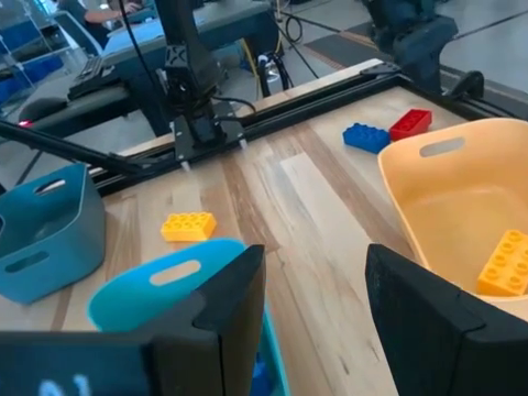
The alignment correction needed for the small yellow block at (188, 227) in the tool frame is 13 centimetres left and 13 centimetres down.
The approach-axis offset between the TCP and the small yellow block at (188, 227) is 31 centimetres.
